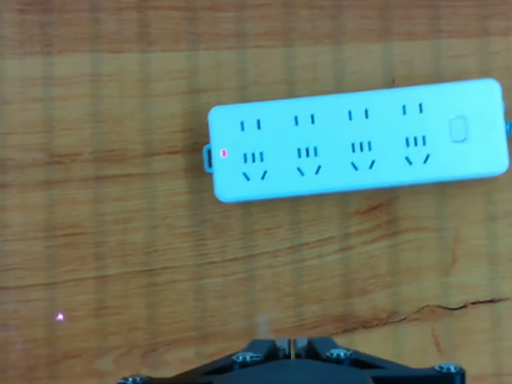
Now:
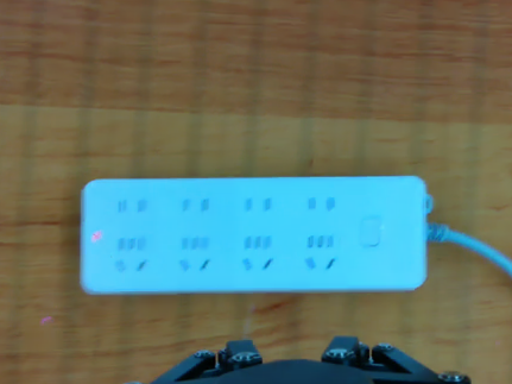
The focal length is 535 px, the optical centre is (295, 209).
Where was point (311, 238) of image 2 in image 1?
[408, 139]
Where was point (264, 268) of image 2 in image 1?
[369, 168]
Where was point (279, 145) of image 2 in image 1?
[365, 68]
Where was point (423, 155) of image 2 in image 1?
[490, 65]
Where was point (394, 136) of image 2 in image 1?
[464, 51]
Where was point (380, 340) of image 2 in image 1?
[469, 228]
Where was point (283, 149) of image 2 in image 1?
[368, 71]
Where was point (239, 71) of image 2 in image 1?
[324, 8]
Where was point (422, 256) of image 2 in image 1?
[504, 145]
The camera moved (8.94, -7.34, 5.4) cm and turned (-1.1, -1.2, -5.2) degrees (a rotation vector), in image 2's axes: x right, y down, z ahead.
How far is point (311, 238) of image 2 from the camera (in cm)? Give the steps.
Match in image 1: (408, 139)
Lens distortion: small
Corrected for the turn = (408, 139) rotated by (1.1, 1.2, 5.2) degrees = (426, 139)
Shift in x = 426 - 311 = 115 px
Pixels from centre = 426 - 295 = 131 px
Depth = (focal length · move right - pixels from centre · move ahead) / shift = (535 · 8.94 - 131 · 5.4) / 115 = (4782.9 - 707.4) / 115 = 4075.5 / 115 = 35.4 cm
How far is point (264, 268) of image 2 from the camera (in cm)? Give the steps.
Match in image 1: (369, 168)
Lens distortion: small
Corrected for the turn = (369, 168) rotated by (1.1, 1.2, 5.2) degrees = (384, 165)
Shift in x = 384 - 264 = 120 px
Pixels from centre = 384 - 295 = 89 px
Depth = (focal length · move right - pixels from centre · move ahead) / shift = (535 · 8.94 - 89 · 5.4) / 120 = (4782.9 - 480.6) / 120 = 4302.3 / 120 = 35.9 cm
